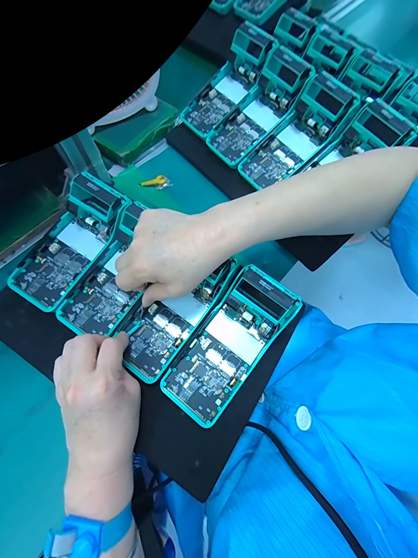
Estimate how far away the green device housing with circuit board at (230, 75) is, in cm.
43.9
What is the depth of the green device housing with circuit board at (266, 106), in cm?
40.2
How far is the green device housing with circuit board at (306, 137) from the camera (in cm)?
39.6
